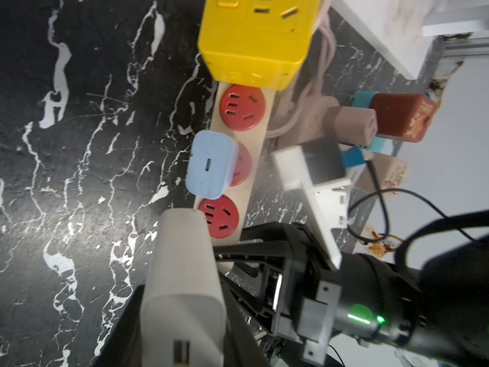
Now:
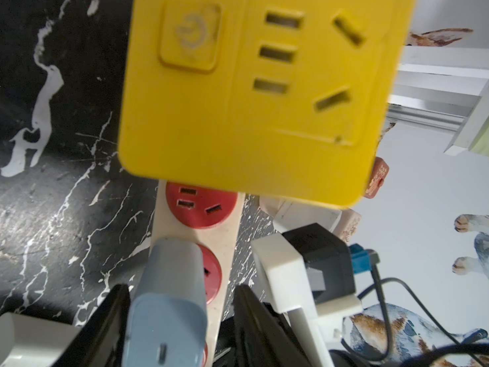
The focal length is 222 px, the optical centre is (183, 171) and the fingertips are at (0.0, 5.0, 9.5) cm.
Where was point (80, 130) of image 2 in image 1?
[89, 91]
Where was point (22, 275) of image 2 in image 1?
[65, 208]
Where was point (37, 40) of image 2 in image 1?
[48, 26]
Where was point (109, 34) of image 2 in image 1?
[97, 13]
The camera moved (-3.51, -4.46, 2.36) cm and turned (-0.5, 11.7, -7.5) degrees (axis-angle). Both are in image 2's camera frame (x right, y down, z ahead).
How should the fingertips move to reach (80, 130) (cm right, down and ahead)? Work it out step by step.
In image 1: (89, 91)
Lens distortion: small
With the camera's turn undone = (89, 91) rotated by (0.5, -11.7, 7.5) degrees = (43, 63)
Parallax in y = 63 − 130 = -67 px
Pixels from centre = 63 − 171 = -108 px
Depth = (focal length × move down − pixels from centre × move ahead) / parallax = (222 × (-4.46) − (-108) × 2.36) / (-67) = (-990.12 − (-254.88)) / (-67) = -735.24 / (-67) = 11.0 cm
Right of the camera = (x − centre x) × depth / focal length = (80 − 183) × 11.0 / 222 = -5.1 cm
Down from the camera = (y − centre y) × depth / focal length = (130 − 171) × 11.0 / 222 = -2.0 cm
Offset = (right, down, depth) − fingertips = (-5.1, -2.0, 11.0) − (0.0, 5.0, 9.5) = (-5.1, -7.0, 1.5) cm
Would the fingertips close on that exact spot? no
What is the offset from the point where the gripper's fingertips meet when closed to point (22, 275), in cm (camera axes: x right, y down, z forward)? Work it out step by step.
In image 1: (65, 208)
Lens distortion: small
With the camera's turn undone = (65, 208) rotated by (0.5, -11.7, 7.5) degrees = (-6, 190)
Parallax in y = 190 − 275 = -85 px
Pixels from centre = 190 − 171 = 19 px
Depth = (focal length × move down − pixels from centre × move ahead) / parallax = (222 × (-4.46) − 19 × 2.36) / (-85) = (-990.12 − 44.84) / (-85) = -1034.96 / (-85) = 12.2 cm
Right of the camera ≈ -8.9 cm
Down from the camera ≈ 5.3 cm
Offset = (right, down, depth) − fingertips = (-8.9, 5.3, 12.2) − (0.0, 5.0, 9.5) = (-8.9, 0.3, 2.7) cm
Would the fingertips close on that exact spot? no
